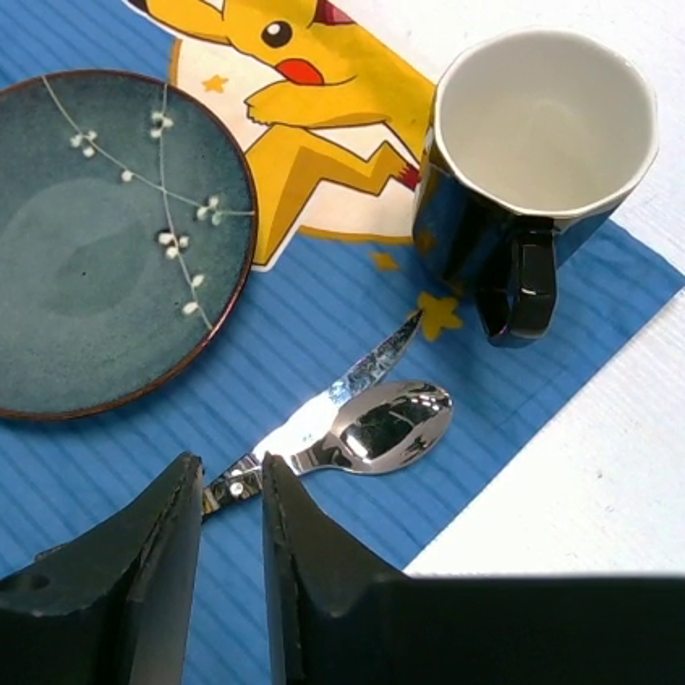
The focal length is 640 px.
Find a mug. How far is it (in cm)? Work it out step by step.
Location: (543, 133)
Edge pixels: (432, 122), (598, 226)
Apparent size = √((598 - 432)² + (226 - 122)²) = 196 px
True size ≈ 7.6 cm
Depth = focal length × true size / apparent size = 640 × 7.6 / 196 = 24.8 cm
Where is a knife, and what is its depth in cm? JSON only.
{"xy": [237, 485], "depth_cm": 30.9}
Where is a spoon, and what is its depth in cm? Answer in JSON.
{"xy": [381, 429], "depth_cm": 30.6}
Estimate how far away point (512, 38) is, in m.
0.251
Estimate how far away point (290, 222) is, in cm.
35.9
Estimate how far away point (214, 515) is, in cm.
31.5
